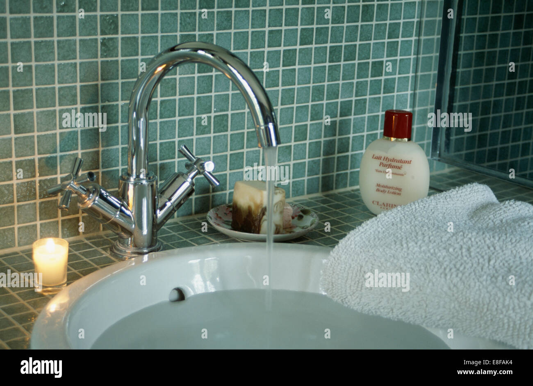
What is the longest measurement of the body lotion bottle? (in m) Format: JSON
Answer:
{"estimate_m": 0.127}
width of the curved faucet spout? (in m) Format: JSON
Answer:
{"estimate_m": 0.135}
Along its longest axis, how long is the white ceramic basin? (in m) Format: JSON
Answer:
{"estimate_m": 0.450}
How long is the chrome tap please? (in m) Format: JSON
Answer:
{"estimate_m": 0.228}
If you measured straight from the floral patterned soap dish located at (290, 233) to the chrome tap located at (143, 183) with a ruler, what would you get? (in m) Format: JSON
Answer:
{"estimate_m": 0.196}
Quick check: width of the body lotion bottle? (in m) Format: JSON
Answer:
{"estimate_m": 0.085}
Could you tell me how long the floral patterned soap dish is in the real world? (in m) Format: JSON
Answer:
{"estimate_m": 0.131}
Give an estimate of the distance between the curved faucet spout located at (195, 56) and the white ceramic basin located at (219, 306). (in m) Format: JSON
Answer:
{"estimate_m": 0.263}
